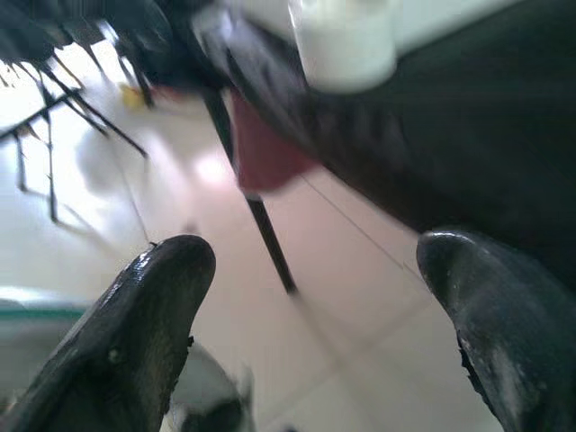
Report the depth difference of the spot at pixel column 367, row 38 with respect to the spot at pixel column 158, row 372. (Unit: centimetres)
15.2 cm

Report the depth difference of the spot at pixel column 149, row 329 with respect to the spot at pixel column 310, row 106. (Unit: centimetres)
-18.1 cm

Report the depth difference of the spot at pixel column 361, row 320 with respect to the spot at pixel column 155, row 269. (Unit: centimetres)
85.0 cm

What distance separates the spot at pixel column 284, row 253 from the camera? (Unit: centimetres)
112.6 cm

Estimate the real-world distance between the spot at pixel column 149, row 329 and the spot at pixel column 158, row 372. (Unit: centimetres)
1.0 cm

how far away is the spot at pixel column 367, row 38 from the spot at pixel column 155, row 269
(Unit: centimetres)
20.5 cm

